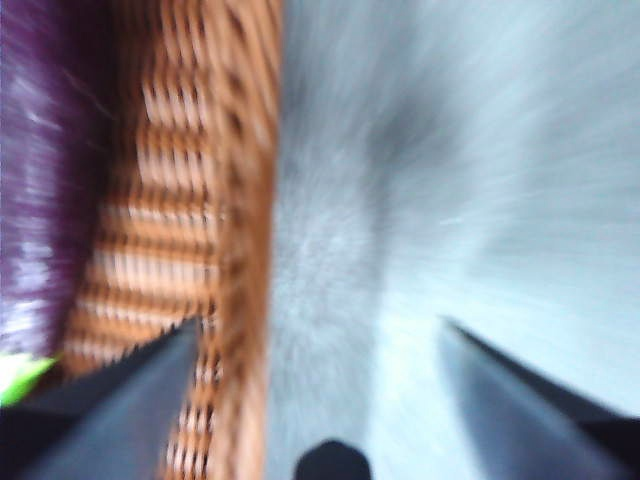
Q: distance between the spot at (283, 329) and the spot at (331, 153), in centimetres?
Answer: 7.5
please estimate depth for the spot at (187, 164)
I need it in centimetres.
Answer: 17.0
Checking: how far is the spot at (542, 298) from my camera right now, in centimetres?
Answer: 15.4
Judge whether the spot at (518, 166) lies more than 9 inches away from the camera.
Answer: No
